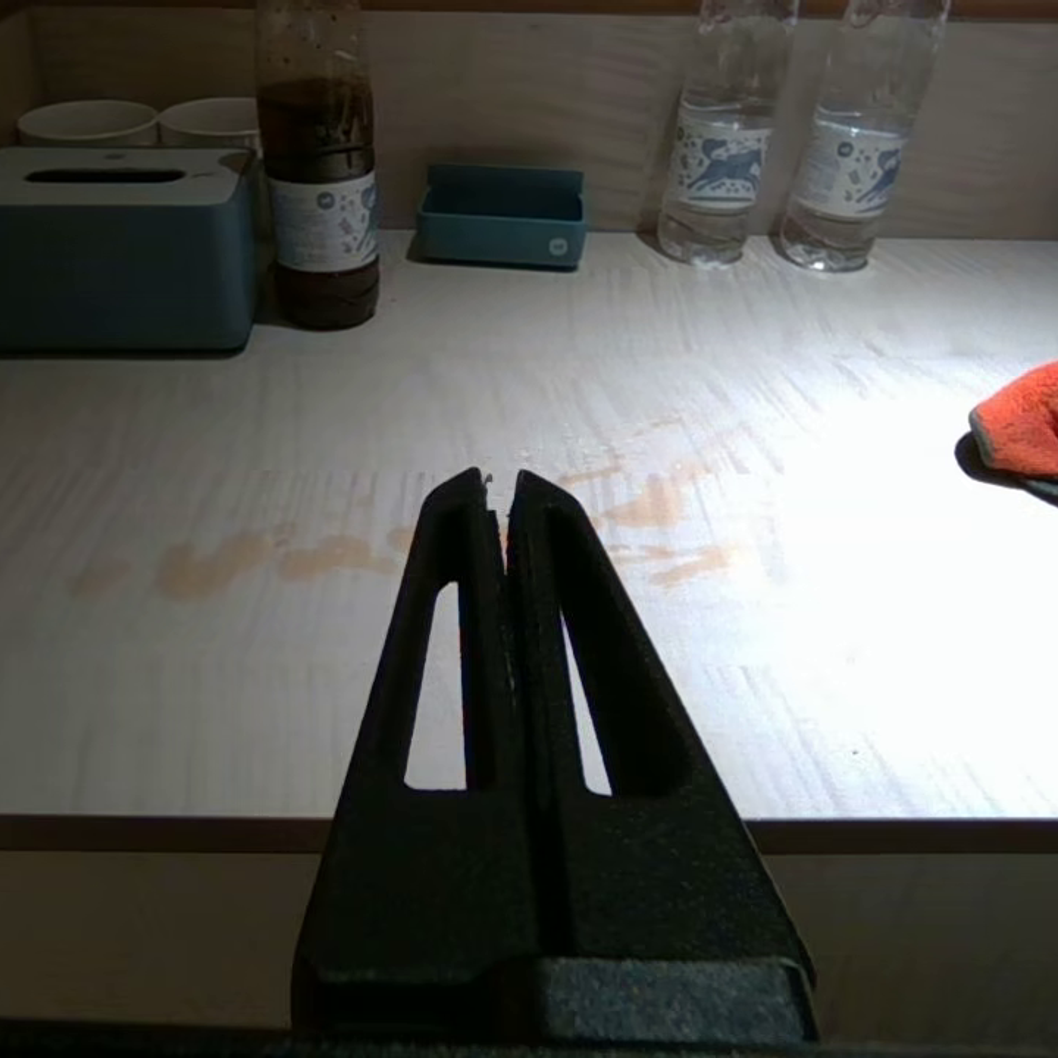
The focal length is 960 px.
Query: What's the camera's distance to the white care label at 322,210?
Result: Around 53.5 cm
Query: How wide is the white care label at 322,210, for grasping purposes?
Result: Around 5.7 cm
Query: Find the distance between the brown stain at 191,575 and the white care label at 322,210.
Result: Around 24.0 cm
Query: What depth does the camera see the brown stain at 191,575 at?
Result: Around 40.8 cm
